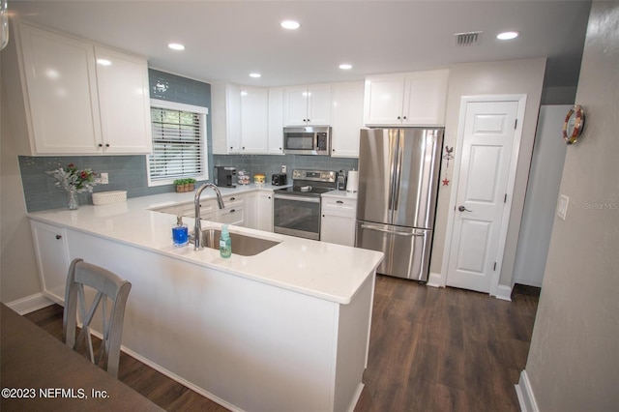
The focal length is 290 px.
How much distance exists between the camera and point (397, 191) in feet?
11.1

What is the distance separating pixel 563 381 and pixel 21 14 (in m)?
3.96

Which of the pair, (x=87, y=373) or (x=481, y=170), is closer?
(x=87, y=373)

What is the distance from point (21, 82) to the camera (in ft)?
7.20

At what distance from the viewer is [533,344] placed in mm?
1802

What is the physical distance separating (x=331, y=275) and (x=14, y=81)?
2798 millimetres

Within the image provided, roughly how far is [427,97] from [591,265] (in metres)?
2.53

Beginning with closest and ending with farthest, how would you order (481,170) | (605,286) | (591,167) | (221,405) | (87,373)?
(87,373) < (605,286) < (591,167) < (221,405) < (481,170)

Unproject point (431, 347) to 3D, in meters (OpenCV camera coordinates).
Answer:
(0.96, 1.12, 2.31)

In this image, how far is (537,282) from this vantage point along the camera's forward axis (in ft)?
11.2

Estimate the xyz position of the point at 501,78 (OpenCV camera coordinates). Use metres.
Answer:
(1.89, -1.25, 2.88)

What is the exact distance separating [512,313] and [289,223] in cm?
280

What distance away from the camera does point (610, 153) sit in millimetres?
1190

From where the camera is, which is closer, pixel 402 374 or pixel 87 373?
pixel 87 373

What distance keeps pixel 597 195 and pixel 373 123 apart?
2575mm

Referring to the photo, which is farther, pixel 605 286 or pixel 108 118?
pixel 108 118

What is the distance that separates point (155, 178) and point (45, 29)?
1.71 metres

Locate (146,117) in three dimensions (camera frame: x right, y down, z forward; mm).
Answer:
(-1708, -927, 3070)

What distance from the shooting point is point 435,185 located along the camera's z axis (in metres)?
3.21

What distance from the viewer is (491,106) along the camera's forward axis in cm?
294

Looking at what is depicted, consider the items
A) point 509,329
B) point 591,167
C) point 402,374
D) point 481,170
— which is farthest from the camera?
point 481,170

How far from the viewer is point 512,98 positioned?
2.85m

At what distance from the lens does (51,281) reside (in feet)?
8.60
